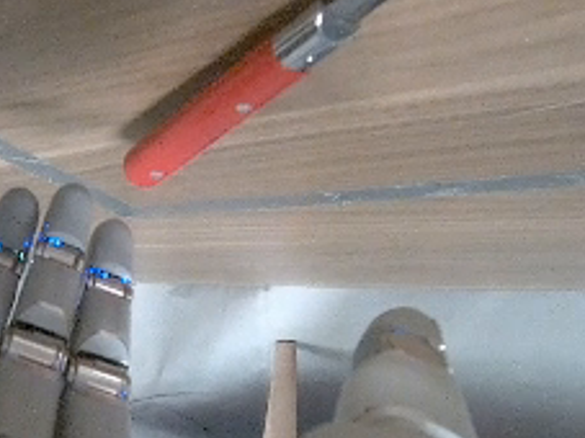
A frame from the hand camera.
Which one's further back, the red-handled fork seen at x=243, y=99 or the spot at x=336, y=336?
spot at x=336, y=336
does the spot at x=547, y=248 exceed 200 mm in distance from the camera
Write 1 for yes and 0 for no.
1
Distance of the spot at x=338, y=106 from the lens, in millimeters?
203
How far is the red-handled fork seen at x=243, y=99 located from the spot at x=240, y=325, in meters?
0.430
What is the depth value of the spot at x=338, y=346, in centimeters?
54.4
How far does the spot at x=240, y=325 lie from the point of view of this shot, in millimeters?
575
